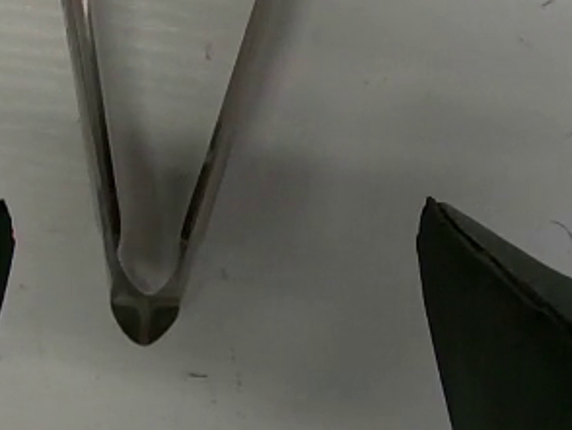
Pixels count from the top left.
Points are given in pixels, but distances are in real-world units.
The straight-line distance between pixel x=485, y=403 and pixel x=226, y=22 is 0.120 metres.
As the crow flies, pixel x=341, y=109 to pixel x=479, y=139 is 0.039 metres.
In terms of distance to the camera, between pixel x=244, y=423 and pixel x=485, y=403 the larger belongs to pixel x=244, y=423.
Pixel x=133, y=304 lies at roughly 0.221 metres from the camera.
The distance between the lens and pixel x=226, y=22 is 0.195 metres.
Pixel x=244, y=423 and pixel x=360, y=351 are 0.045 metres apart.
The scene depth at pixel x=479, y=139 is 0.211 metres.
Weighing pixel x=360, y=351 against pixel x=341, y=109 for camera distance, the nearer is pixel x=341, y=109.
